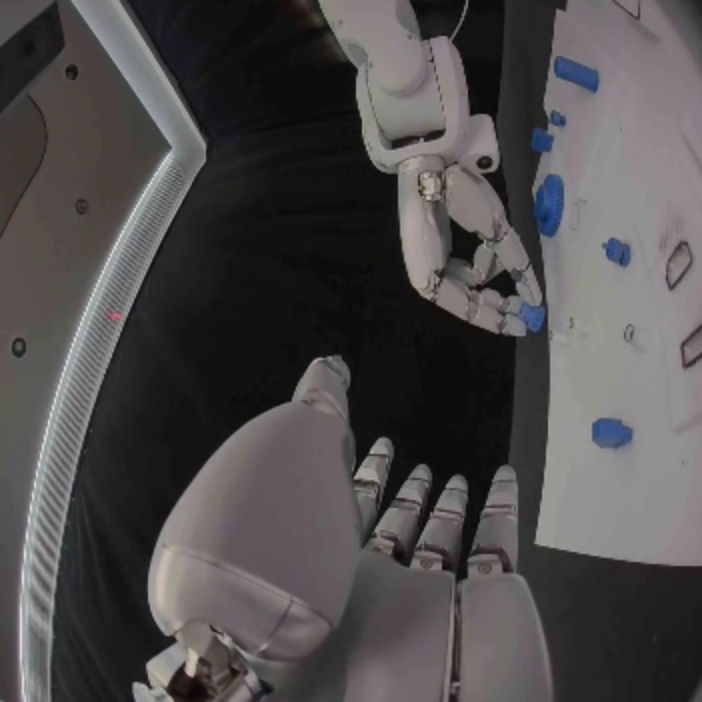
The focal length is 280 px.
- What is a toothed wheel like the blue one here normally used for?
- Transferring rotation between moving parts
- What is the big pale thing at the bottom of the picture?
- A robotic hand
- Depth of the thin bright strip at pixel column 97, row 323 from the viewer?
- Approx. 93.3 centimeters.
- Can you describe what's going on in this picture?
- Two pale robotic hands are over a dark surface, one close to the camera at the bottom and the other reaching in from the top. The upper hand is pinching a small blue piece beside a white sheet that has several other blue parts and some drawn outlines on it. A grey panel with a bright, ribbed edge runs along the left side.
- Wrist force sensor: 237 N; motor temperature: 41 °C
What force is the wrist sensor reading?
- 237 N
